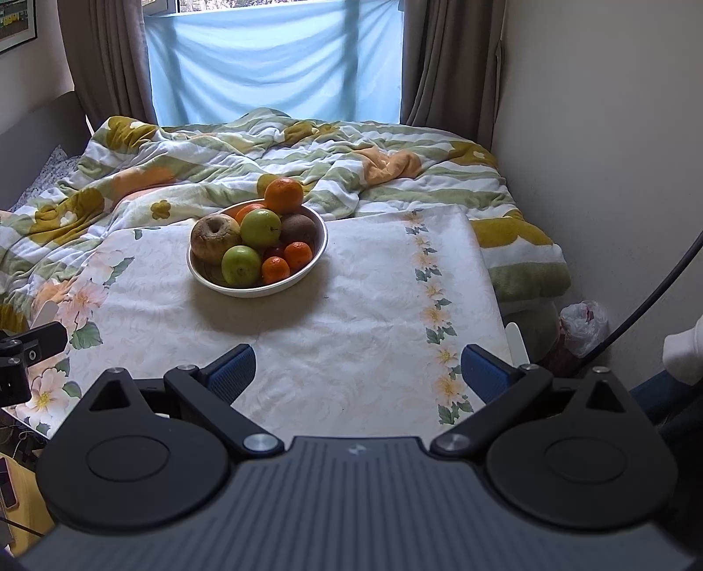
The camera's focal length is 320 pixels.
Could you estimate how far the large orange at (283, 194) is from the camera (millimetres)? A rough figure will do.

The range from the camera to the large orange at (283, 194) is 435 mm.

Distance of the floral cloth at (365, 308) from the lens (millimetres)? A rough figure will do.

The floral cloth at (365, 308) has a depth from the camera of 385 mm.

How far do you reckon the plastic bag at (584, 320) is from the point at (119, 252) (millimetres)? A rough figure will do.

The estimated distance from the point at (119, 252) to the plastic bag at (584, 320) is 1013 mm.

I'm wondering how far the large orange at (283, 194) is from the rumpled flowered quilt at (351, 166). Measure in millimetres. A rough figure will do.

Going straight from the rumpled flowered quilt at (351, 166) to the large orange at (283, 194) covers 509 mm.

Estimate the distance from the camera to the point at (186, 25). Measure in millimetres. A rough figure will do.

The estimated depth of the point at (186, 25) from the camera is 1088 mm.

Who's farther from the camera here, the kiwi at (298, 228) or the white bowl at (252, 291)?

Comparing the white bowl at (252, 291) and the kiwi at (298, 228), the more distant object is the kiwi.

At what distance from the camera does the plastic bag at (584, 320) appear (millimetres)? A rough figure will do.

Judging by eye, the plastic bag at (584, 320) is 673 mm from the camera.

